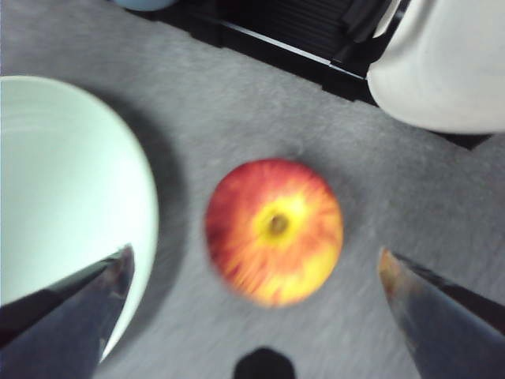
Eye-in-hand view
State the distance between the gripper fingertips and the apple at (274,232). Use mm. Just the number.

30

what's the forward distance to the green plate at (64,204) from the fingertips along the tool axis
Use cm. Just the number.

10.0

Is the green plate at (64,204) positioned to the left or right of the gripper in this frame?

left

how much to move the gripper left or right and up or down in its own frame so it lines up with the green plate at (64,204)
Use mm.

127 to the left; 23 down

